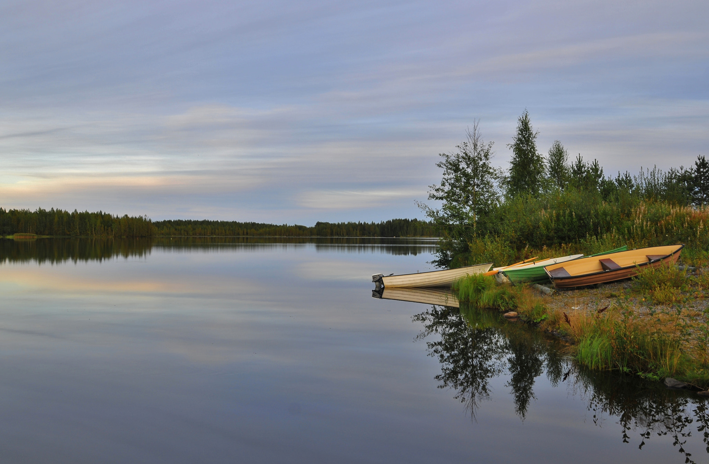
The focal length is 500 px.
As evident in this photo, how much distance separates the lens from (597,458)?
6.26 m

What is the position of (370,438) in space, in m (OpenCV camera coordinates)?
(0.22, 2.88, 6.91)

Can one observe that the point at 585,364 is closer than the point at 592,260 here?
Yes

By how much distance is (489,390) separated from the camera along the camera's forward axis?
9086 mm

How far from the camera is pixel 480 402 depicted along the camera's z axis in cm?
849

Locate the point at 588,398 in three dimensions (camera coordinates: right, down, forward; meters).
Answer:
(3.96, 2.81, 8.40)

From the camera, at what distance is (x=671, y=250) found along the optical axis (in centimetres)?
1675

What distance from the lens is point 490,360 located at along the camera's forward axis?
11.1 metres

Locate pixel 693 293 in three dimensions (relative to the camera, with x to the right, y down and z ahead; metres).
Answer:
(8.86, 1.60, 12.95)

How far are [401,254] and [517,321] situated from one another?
44.8m

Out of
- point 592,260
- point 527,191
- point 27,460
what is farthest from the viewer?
point 527,191

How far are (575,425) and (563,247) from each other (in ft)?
55.4

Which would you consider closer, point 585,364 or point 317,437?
point 317,437

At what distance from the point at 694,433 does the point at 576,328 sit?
14.9ft

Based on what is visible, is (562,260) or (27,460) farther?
(562,260)

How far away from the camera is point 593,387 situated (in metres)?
8.80

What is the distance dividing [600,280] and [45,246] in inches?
3298

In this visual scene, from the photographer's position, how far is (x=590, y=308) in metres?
13.6

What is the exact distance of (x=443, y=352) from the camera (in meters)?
12.0

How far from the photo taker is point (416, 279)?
2428cm

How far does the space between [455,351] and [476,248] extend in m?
15.0

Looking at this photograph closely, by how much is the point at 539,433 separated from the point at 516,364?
11.5 ft

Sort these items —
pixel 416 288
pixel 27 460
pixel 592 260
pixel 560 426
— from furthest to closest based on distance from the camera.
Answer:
1. pixel 416 288
2. pixel 592 260
3. pixel 560 426
4. pixel 27 460
